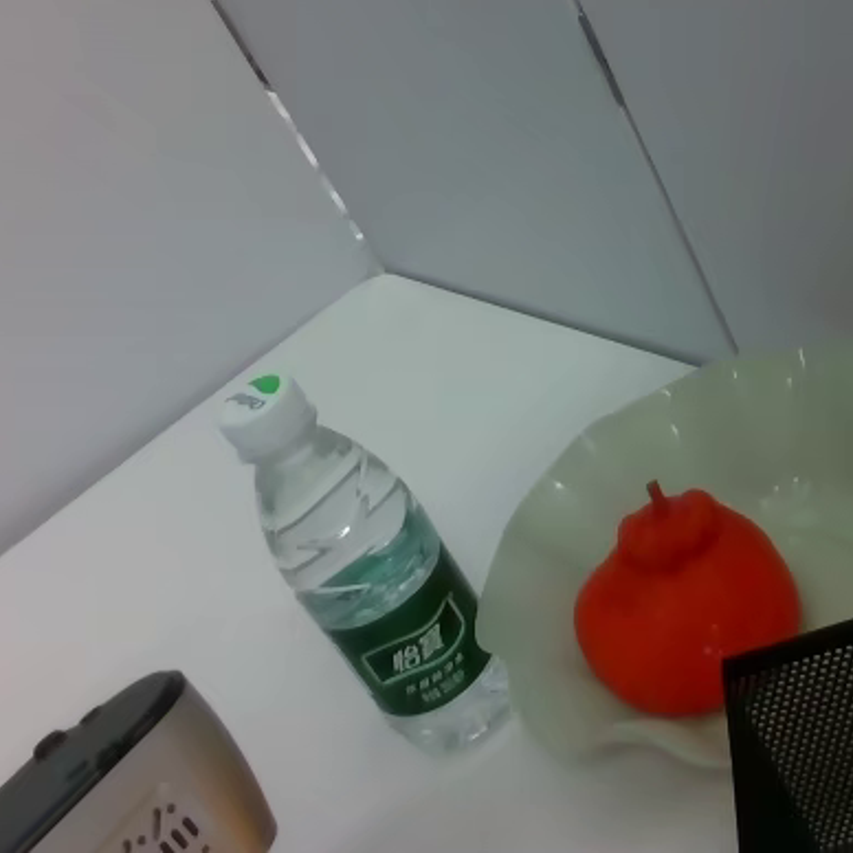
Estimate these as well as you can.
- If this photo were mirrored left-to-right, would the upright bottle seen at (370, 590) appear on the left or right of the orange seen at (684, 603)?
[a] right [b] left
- [a]
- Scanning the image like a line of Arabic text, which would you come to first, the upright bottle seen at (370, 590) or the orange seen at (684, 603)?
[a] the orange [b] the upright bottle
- [a]
